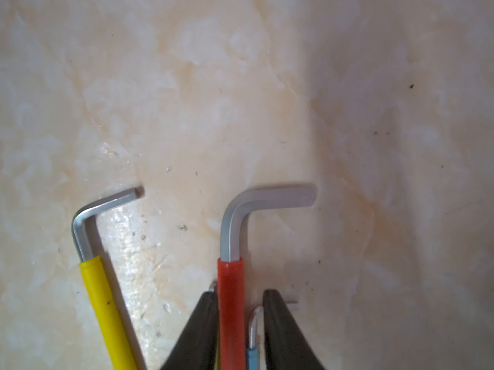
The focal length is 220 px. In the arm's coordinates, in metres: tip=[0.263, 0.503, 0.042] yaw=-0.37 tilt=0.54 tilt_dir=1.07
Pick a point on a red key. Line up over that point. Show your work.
Red key: at (230, 275)
Going straight down, the gripper lands at: (236, 296)
Gap right in the image ≈ -0.004 m
Gap up in the image ≈ 0.010 m
Image right, in the arm's axes = (cos(yaw), sin(yaw)) = (cos(-0.37), sin(-0.37)) = (0.932, -0.362)
Image up, in the arm's axes = (-sin(yaw), cos(yaw)) = (0.362, 0.932)
Move = gap right * image right + gap up * image up = -0.004 * (0.932, -0.362) + 0.010 * (0.362, 0.932) = (0.000, 0.011) m
Goal = tip + move = (0.263, 0.503) + (0.000, 0.011) = (0.263, 0.514) m
Length of the move = sqrt(0.000^2 + 0.011^2) = 0.011 m
Lined up before moving (within 0.02 m)? 0.011 < 0.02, so yes
